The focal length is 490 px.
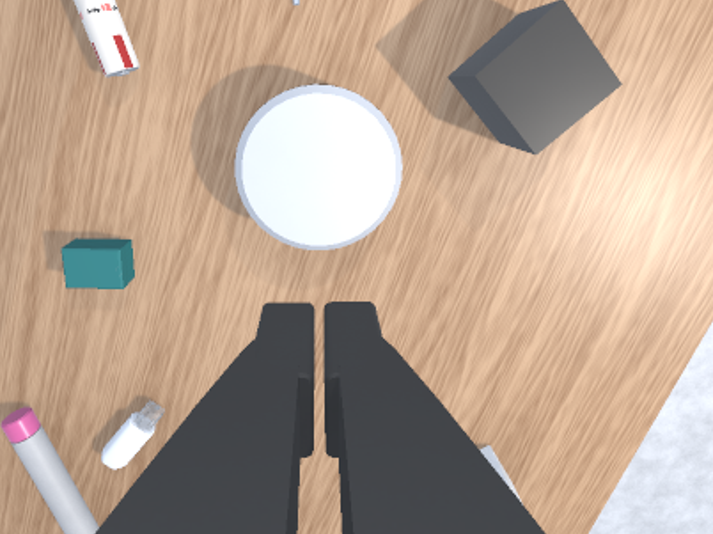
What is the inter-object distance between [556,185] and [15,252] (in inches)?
12.59

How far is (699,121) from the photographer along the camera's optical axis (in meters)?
0.282

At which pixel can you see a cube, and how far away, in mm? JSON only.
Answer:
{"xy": [534, 78], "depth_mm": 220}

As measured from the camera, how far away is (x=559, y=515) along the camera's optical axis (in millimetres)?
381

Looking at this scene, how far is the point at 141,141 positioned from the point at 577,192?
0.252 metres

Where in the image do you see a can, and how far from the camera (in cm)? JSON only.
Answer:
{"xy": [318, 167], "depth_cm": 23.9}

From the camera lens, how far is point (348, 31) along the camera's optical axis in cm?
24.9

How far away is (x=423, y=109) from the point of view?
26.7 centimetres

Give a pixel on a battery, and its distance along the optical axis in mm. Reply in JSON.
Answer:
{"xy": [94, 2], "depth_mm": 218}

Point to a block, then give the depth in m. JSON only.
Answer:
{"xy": [98, 263], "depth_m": 0.263}

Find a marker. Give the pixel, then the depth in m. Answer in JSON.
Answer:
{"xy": [50, 476], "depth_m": 0.317}

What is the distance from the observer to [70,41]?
0.239 m

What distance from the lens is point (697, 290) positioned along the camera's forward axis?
322 millimetres

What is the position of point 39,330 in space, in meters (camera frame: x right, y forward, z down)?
(-0.196, 0.297, 0.038)

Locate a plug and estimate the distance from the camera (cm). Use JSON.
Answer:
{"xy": [132, 435], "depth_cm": 31.3}

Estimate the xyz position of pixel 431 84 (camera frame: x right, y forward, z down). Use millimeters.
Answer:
(41, 262, -101)

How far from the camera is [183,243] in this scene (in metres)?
0.284

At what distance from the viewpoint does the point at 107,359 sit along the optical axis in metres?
0.307
